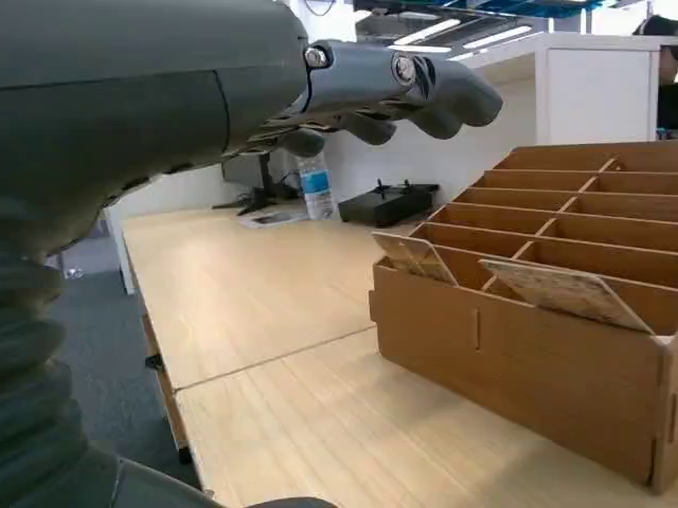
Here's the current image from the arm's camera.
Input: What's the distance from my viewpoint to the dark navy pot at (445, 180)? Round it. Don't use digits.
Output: not found
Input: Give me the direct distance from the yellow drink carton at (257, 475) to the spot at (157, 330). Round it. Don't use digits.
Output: not in view
